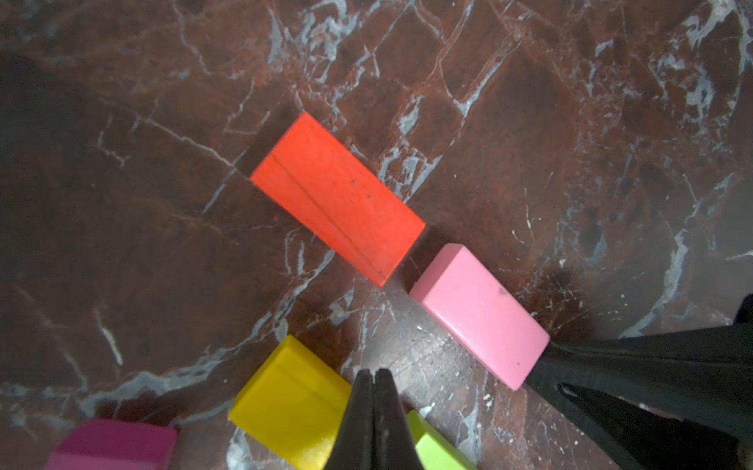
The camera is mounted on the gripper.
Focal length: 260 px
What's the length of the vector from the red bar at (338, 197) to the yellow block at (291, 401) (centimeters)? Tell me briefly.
roughly 7.0 centimetres
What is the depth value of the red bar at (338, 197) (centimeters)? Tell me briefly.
9.5 centimetres, roughly.
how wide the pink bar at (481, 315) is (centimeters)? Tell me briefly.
Something like 2.9 centimetres.
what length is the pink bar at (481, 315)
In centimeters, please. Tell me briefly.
That's around 6.3 centimetres.
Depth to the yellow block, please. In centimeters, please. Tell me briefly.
Its depth is about 9.4 centimetres.
